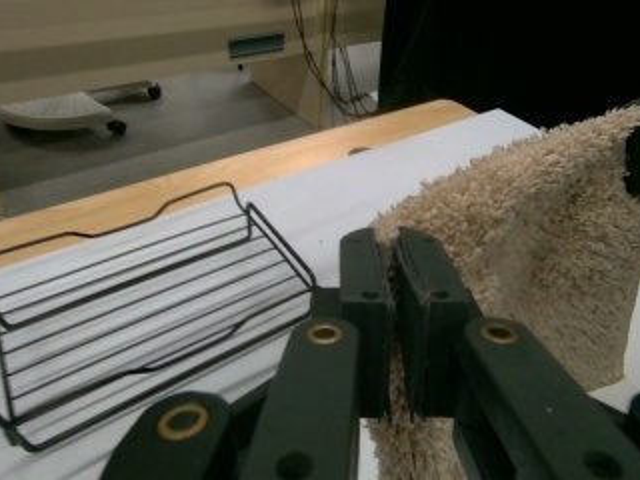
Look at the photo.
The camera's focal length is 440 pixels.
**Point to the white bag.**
I don't see a white bag.

**Distance of the spot at pixel <95, 33> from the lens?**
122.8 centimeters.

